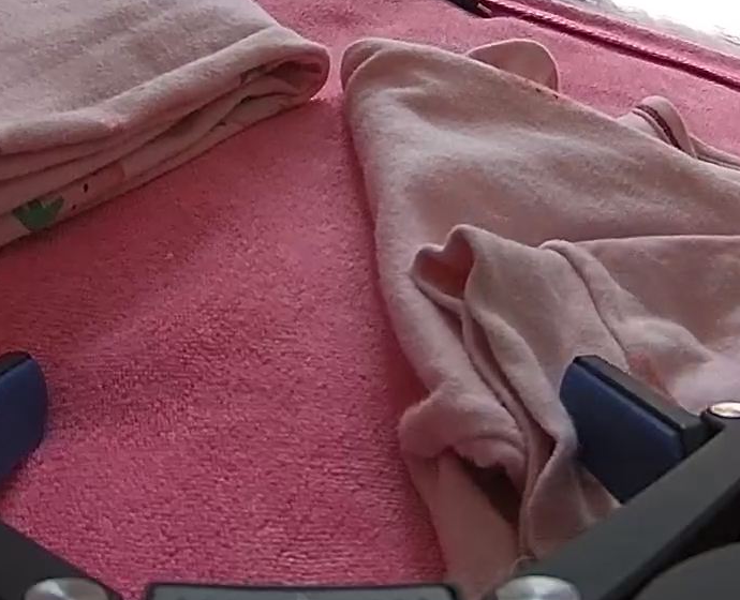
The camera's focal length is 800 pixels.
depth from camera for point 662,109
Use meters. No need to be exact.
0.27 meters
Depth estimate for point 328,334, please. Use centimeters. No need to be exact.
17 centimeters
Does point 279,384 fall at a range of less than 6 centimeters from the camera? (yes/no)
No
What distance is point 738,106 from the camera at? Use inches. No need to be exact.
14 inches
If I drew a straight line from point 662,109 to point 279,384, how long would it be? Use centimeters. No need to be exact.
19 centimeters
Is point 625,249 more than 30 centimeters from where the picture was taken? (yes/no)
No
